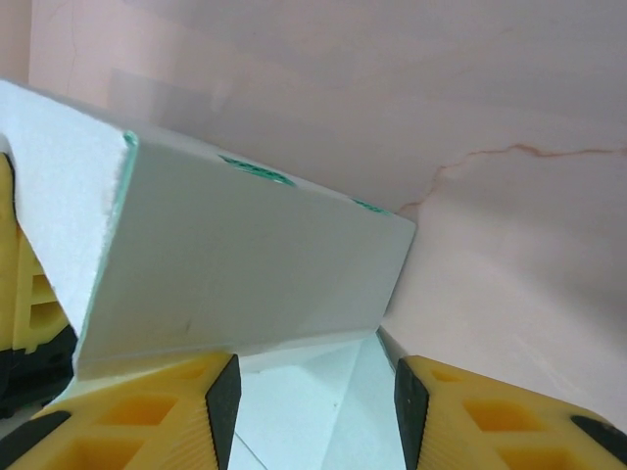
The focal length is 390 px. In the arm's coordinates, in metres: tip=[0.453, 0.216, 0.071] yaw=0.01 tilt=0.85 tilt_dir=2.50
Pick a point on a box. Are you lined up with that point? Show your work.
Box: at (255, 256)
Where the gripper would land if it went straight down: (422, 331)
Offset right in the picture: about -0.006 m
Offset up in the picture: about 0.029 m
Picture right, in the arm's axes = (cos(yaw), sin(yaw)) = (cos(0.01), sin(0.01)) = (1.000, 0.010)
Picture up, in the arm's axes = (-sin(yaw), cos(yaw)) = (-0.010, 1.000)
Move = offset right * picture right + offset up * picture up = -0.006 * (1.000, 0.010) + 0.029 * (-0.010, 1.000) = (-0.006, 0.029) m
New position = tip + move = (0.453, 0.216) + (-0.006, 0.029) = (0.447, 0.245) m
Length of the move = sqrt((-0.006)^2 + 0.029^2) = 0.030 m
Lined up (within 0.02 m)? 0.030 >= 0.02, so no
